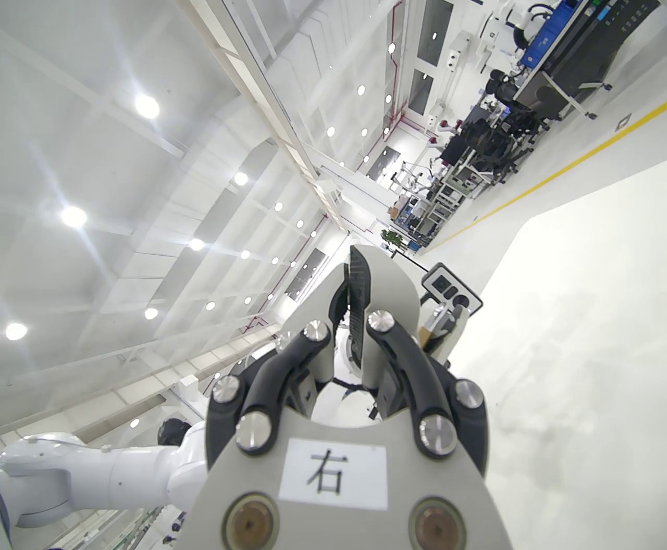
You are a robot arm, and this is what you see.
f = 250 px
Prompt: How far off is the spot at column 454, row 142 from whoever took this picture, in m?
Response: Its depth is about 3.65 m.

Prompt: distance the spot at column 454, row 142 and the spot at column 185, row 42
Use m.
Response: About 3.43 m.

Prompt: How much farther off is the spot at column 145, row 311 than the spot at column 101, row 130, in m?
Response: Estimated 1.36 m.

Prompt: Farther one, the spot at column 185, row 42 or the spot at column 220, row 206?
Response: The spot at column 220, row 206 is the more distant one.

